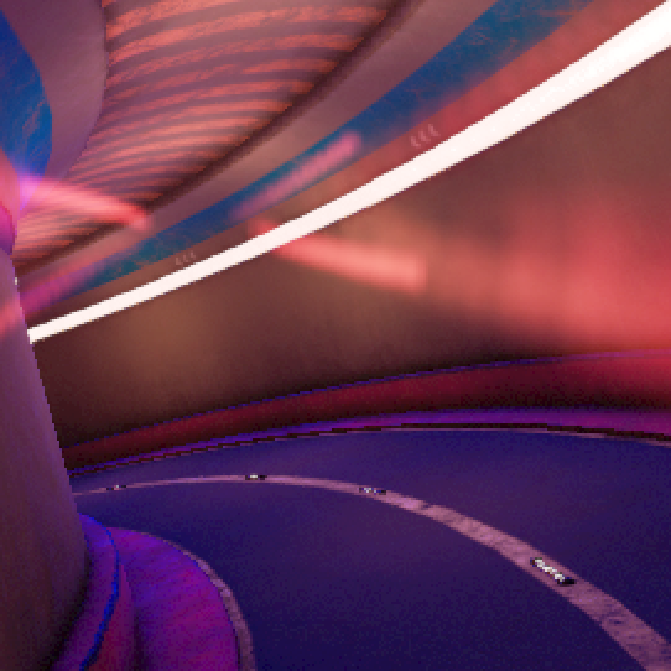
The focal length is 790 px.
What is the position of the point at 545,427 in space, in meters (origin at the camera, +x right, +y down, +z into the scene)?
(5.23, 2.19, 22.55)

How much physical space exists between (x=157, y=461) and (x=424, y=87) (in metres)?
22.9

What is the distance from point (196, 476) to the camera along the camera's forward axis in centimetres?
3093

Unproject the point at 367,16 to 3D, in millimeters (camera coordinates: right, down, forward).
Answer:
(812, -8537, 20574)

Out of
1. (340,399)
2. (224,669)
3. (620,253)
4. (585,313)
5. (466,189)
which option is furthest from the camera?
(340,399)

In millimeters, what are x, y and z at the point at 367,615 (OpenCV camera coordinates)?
(358, 4288, 13506)

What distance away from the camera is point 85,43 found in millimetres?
13801

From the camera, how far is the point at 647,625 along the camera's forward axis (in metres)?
11.0

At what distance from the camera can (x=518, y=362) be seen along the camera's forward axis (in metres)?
25.6

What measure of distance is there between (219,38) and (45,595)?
14.0 metres

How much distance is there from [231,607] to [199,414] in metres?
24.9

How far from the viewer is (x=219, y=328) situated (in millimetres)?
38496

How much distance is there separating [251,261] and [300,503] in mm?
16280

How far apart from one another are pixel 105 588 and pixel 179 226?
981 inches

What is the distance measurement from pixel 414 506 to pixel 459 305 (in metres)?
10.4

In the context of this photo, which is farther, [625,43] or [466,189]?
[466,189]

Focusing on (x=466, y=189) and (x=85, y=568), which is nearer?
(x=85, y=568)

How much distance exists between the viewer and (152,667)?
13.3m

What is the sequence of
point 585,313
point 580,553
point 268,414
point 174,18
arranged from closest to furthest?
point 580,553 < point 174,18 < point 585,313 < point 268,414

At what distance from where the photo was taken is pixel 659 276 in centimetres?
2025

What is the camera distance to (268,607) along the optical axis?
49.1 ft

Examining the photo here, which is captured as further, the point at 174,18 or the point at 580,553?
the point at 174,18

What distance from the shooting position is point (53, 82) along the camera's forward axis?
561 inches
